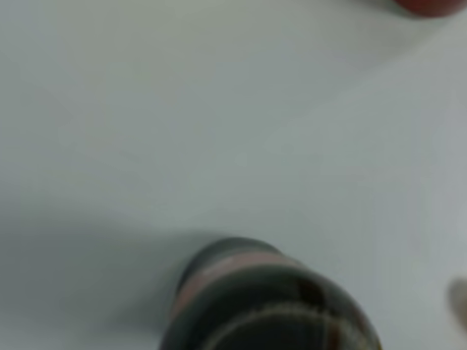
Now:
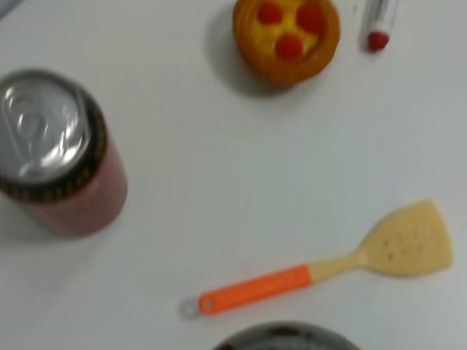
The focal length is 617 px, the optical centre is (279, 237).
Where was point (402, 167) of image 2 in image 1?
out of view
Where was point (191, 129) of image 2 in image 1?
out of view
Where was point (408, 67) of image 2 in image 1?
out of view
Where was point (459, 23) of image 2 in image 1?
out of view
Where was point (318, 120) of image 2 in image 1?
out of view
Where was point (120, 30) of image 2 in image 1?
out of view
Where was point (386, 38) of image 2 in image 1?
out of view
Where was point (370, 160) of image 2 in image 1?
out of view
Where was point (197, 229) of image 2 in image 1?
out of view
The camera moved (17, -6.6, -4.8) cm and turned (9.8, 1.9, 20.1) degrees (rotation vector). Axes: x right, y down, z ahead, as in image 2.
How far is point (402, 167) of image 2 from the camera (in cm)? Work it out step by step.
Match in image 1: out of view, so can't triangulate
Depth ≈ 36.3 cm
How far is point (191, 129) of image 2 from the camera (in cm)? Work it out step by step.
Match in image 1: out of view, so can't triangulate
Depth ≈ 34.5 cm
